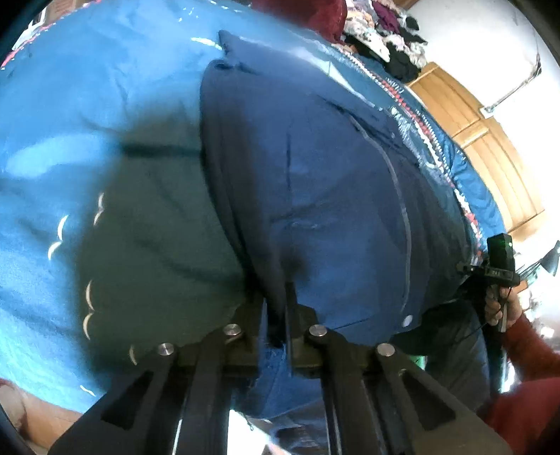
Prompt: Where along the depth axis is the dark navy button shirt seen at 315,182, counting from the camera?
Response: around 17.7 cm

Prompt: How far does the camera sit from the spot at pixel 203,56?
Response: around 22.1 cm

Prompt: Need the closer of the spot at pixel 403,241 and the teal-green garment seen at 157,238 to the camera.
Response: the teal-green garment seen at 157,238

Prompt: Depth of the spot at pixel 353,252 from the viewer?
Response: around 16.8 cm

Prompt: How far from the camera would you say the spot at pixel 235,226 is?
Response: around 12.7 cm

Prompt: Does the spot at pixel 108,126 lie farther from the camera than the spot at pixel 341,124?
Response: no

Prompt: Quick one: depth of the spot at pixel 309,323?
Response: around 8.4 cm

